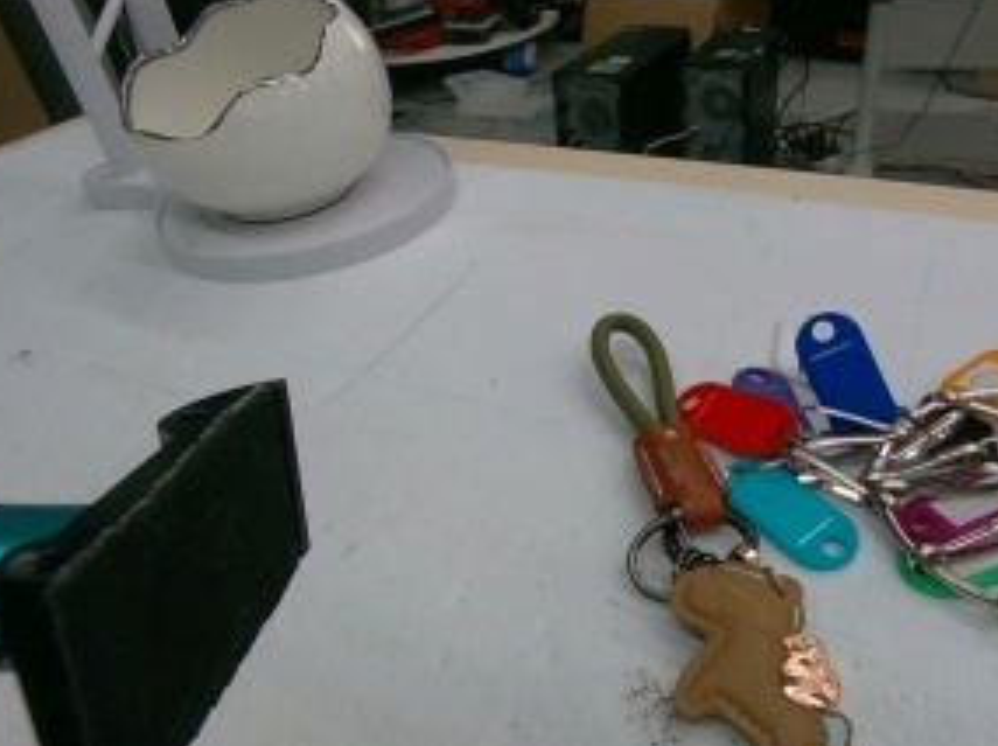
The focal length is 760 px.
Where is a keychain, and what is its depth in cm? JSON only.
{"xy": [761, 684], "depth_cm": 18.2}
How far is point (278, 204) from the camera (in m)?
0.386
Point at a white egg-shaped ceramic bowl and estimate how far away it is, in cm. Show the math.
Location: (253, 106)
Endpoints: (149, 171), (377, 47)
Size in pixels = √((377 - 149)² + (171 - 47)²) = 260 px
True size ≈ 12.8 cm
Distance = focal length × true size / size in pixels = 760 × 12.8 / 260 = 37.4 cm
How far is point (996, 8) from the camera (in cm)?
154.6
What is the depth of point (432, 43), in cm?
271.7
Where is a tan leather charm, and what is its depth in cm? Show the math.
Location: (733, 600)
Endpoints: (678, 689), (827, 668)
Size in pixels = √((827 - 678)² + (689 - 668)²) = 150 px
True size ≈ 3.7 cm
Distance = focal length × true size / size in pixels = 760 × 3.7 / 150 = 18.7 cm
